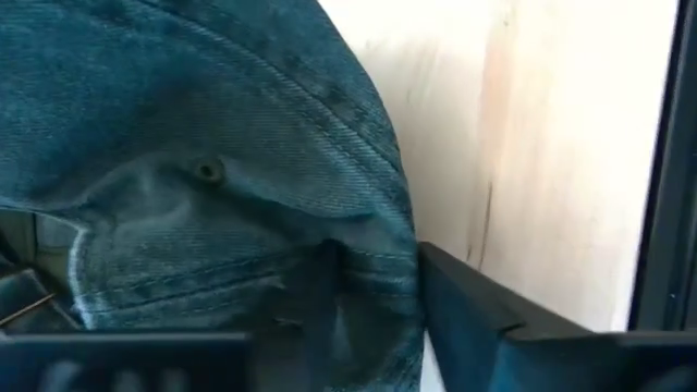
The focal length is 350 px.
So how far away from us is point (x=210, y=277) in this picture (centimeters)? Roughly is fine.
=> Approximately 11 cm.
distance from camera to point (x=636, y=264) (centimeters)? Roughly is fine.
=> Approximately 10 cm.
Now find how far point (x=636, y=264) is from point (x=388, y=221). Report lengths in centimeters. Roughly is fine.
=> Approximately 8 cm.
